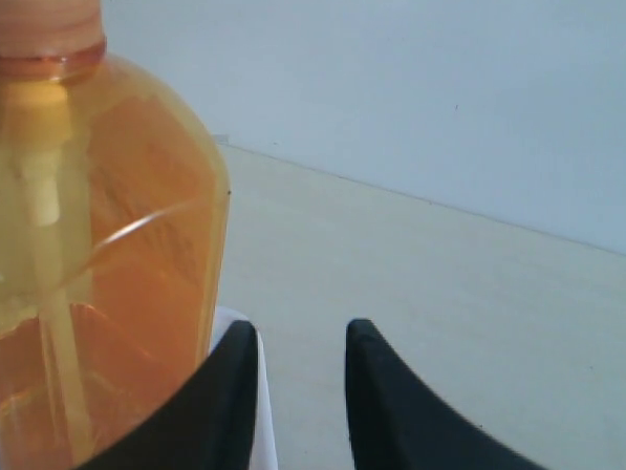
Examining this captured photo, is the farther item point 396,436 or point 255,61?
point 255,61

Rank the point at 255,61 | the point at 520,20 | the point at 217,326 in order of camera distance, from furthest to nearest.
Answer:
the point at 255,61 → the point at 520,20 → the point at 217,326

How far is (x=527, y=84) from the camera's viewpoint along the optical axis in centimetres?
42.5

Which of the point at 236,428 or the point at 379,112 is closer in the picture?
the point at 236,428

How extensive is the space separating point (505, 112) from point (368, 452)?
0.409 m

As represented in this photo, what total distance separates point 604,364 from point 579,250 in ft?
0.471

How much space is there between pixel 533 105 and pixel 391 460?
424 millimetres

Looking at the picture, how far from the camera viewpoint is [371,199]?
1.628 feet

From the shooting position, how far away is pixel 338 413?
1.020ft

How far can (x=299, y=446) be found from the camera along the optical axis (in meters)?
0.290

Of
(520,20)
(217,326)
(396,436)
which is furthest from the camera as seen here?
(520,20)

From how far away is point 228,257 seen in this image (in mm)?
396

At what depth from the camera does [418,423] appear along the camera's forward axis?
7.7 cm

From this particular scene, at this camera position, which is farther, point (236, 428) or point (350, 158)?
point (350, 158)

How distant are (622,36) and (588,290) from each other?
0.677 ft

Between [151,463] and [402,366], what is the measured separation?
48 mm

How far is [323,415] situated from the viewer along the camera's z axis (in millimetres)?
308

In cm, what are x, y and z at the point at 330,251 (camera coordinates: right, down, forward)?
(1.5, 1.3, 42.5)

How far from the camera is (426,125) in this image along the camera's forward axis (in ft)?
1.526

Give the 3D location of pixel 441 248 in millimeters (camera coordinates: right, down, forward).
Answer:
(114, 11, 459)

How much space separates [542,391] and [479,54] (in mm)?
259

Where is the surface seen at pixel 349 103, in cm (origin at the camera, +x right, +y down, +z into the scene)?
(3.3, -11.9, 46.5)

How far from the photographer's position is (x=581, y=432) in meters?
0.335
